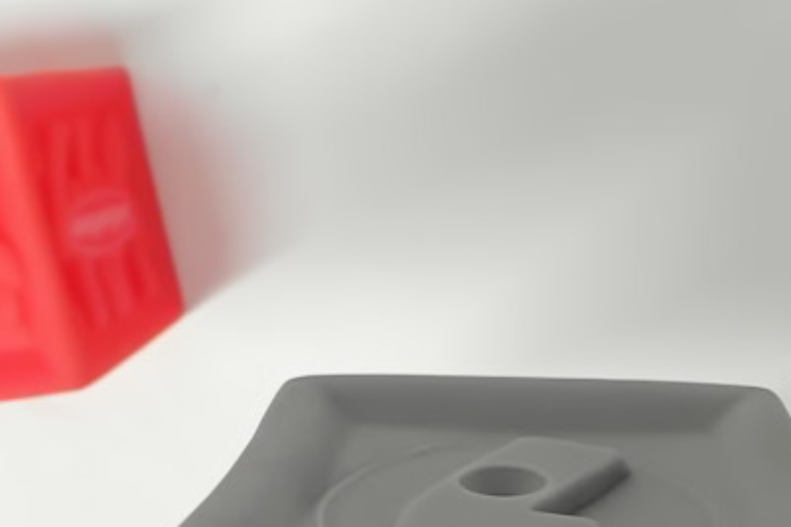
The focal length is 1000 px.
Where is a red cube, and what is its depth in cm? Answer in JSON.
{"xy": [32, 269], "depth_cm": 16.8}
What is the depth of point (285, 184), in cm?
21.4
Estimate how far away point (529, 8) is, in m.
0.204
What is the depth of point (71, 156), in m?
0.181
